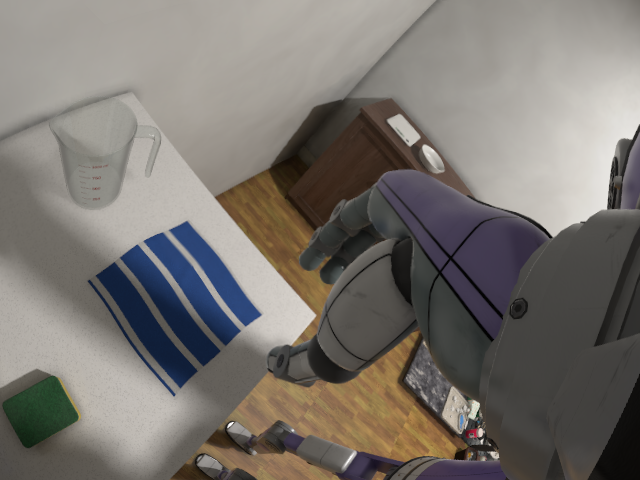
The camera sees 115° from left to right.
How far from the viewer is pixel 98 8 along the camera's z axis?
0.33 meters

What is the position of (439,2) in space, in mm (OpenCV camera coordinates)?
(619, -1231, 1250)

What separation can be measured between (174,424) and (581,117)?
1.93 meters

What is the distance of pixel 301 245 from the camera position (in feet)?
6.11

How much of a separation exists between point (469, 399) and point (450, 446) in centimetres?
37.7

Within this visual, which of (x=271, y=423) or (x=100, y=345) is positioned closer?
(x=100, y=345)

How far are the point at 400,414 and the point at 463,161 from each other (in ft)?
5.02

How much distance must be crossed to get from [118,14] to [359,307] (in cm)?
60.2

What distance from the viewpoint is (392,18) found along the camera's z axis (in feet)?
3.85

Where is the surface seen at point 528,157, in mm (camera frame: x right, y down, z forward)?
(1120, -443, 1420)

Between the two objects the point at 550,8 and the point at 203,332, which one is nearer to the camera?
the point at 203,332

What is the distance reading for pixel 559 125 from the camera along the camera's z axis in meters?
1.24

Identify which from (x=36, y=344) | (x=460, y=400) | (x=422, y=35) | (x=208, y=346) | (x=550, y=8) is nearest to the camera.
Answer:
(x=36, y=344)

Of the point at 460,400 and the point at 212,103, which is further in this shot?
the point at 460,400

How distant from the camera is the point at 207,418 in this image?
390 mm

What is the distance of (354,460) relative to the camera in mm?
648

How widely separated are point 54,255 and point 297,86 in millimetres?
1123

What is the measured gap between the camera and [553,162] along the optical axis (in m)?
1.35

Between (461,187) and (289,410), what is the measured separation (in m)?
1.46

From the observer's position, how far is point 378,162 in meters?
1.50

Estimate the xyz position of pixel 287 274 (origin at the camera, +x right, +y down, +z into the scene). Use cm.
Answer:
(-17.6, 18.7, 171.3)

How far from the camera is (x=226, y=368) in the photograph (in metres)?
0.44

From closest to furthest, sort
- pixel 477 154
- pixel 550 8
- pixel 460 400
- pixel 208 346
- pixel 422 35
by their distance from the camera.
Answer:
pixel 208 346, pixel 550 8, pixel 422 35, pixel 477 154, pixel 460 400
